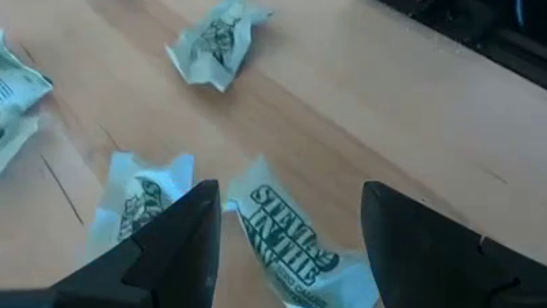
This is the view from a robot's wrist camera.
What depth does the camera see pixel [409, 101] at in cm? -> 16.1 centimeters
What depth does the camera see pixel [333, 213] at in cm? -> 13.7 centimeters
What depth does the camera see pixel [251, 167] at in cm? -> 14.8 centimeters
